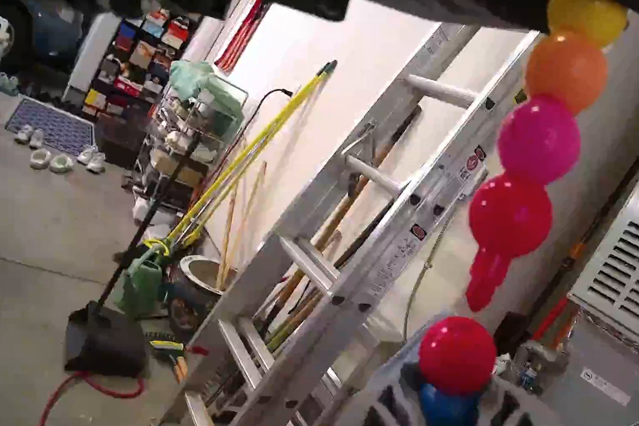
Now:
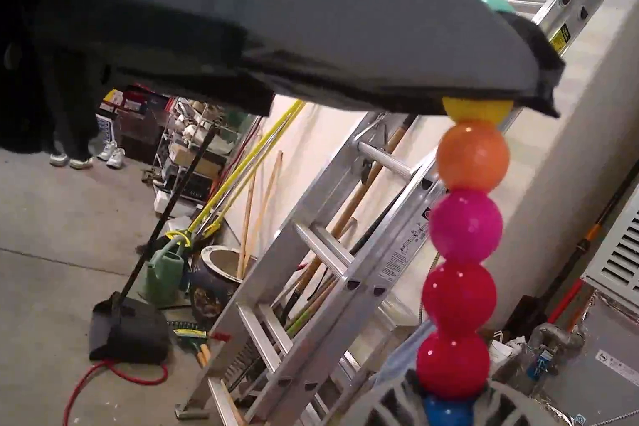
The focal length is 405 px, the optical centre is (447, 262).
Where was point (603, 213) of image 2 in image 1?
[587, 234]
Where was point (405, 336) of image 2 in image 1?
[389, 353]
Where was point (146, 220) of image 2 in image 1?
[125, 228]
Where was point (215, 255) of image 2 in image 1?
[194, 265]
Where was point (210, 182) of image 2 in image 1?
[191, 190]
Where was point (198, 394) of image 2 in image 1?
[174, 408]
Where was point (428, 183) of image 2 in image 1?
[416, 199]
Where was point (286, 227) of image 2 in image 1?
[270, 240]
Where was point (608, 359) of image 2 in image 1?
[593, 377]
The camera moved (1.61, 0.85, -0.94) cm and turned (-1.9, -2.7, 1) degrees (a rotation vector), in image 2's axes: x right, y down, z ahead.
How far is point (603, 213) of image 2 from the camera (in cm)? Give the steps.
In image 1: (587, 234)
Lens distortion: small
Corrected for the turn = (587, 234) rotated by (1.9, 2.7, -1) degrees = (609, 217)
Shift in x = 609 - 603 = 6 px, too small to triangulate
Depth ~ 154.0 cm
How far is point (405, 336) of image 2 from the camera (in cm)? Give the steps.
In image 1: (389, 353)
Lens distortion: small
Corrected for the turn = (389, 353) rotated by (1.9, 2.7, -1) degrees = (410, 339)
Shift in x = 410 - 405 = 5 px, too small to triangulate
Depth ~ 129.2 cm
